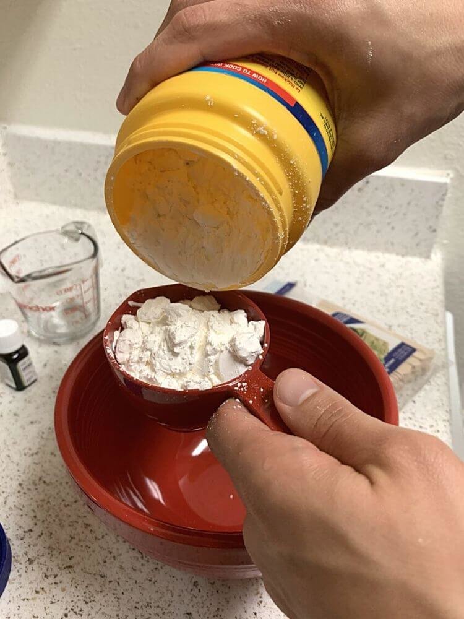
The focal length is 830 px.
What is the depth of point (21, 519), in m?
0.473
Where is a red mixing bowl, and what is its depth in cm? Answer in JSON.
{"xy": [184, 465], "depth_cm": 52.1}
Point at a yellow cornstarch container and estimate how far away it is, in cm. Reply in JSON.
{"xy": [235, 142], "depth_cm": 35.5}
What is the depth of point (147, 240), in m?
0.441
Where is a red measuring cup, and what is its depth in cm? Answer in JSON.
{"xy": [194, 400], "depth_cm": 44.2}
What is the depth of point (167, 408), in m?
0.452
